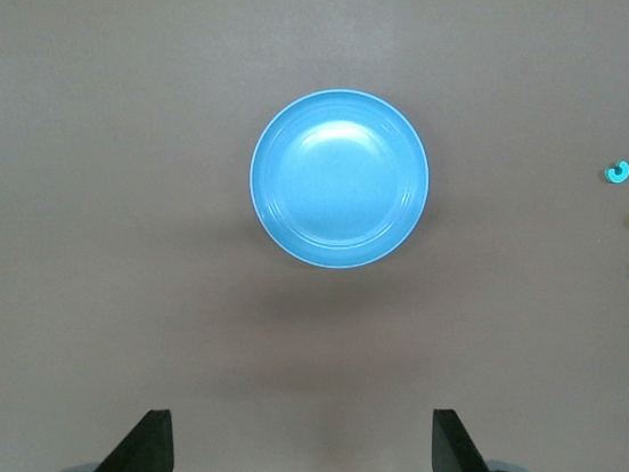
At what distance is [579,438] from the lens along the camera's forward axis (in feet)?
1.93

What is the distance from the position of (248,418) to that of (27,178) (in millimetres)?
402

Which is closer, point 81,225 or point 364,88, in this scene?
point 364,88

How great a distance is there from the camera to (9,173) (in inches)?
20.42

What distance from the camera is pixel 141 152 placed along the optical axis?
510 mm

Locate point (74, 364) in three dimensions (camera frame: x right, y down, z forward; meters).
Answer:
(-0.311, 0.167, 0.577)

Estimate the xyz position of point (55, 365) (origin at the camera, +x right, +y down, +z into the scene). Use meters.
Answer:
(-0.337, 0.168, 0.577)

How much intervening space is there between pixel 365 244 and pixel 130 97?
0.31 metres

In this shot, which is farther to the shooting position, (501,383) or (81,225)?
(501,383)

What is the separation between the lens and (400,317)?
21.70 inches

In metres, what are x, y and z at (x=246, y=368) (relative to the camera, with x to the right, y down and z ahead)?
(-0.088, 0.173, 0.572)

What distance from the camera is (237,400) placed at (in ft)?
1.92

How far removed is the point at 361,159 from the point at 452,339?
25.8cm

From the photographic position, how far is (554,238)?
52.3cm

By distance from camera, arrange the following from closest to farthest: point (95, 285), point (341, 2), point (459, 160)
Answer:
point (341, 2), point (459, 160), point (95, 285)

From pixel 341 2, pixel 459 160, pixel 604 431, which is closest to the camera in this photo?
pixel 341 2

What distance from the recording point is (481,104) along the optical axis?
0.49 metres

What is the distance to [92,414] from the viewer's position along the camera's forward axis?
59.5 cm

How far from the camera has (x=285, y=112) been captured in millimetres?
476

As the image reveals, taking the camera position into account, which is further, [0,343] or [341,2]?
[0,343]

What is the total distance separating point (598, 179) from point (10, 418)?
81.2cm

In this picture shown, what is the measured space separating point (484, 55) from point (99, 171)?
0.45 m

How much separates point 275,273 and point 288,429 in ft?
0.74
